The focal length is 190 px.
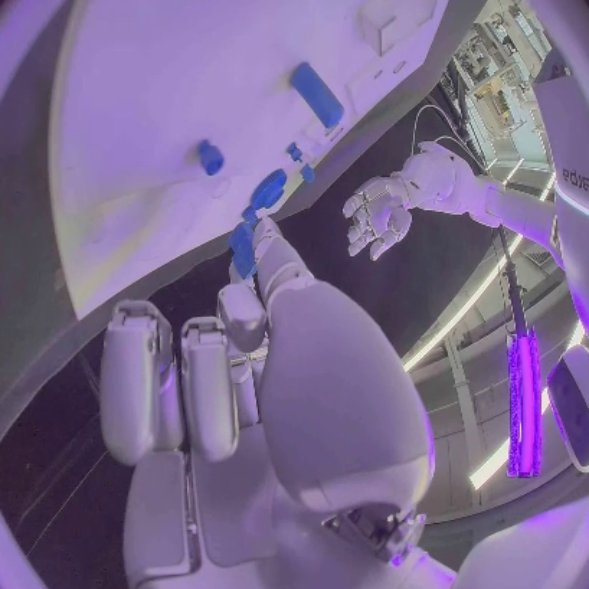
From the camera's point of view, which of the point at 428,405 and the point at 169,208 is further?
the point at 428,405

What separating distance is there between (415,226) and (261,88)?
1296 mm

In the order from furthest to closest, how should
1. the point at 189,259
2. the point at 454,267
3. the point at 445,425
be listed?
the point at 445,425, the point at 454,267, the point at 189,259

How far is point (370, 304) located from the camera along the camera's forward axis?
1225 millimetres

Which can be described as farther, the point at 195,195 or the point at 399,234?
the point at 399,234

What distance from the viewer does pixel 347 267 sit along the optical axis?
1.17 m

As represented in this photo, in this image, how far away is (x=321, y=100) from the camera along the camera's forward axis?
0.307 ft

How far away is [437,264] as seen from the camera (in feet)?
3.69

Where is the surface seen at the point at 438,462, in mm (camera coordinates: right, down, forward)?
(1882, 1723, 1723)

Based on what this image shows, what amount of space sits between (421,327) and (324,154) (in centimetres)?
131.1

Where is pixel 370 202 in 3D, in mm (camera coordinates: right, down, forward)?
(132, -129, 309)

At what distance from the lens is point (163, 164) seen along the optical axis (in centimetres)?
8.1

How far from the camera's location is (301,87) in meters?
0.09

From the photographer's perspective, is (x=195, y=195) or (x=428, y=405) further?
(x=428, y=405)

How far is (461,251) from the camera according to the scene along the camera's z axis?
3.571 feet

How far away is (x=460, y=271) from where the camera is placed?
3.691ft

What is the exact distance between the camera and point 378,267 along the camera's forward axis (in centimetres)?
115.6

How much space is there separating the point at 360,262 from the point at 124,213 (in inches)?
46.92

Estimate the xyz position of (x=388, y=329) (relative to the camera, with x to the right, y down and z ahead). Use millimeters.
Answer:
(655, 189, 1256)

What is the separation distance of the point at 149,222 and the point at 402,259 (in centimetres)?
130.8

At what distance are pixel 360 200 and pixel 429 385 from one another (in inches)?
126.83

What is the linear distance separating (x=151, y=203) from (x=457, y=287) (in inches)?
65.76

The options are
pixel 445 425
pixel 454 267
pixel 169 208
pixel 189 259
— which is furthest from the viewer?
pixel 445 425
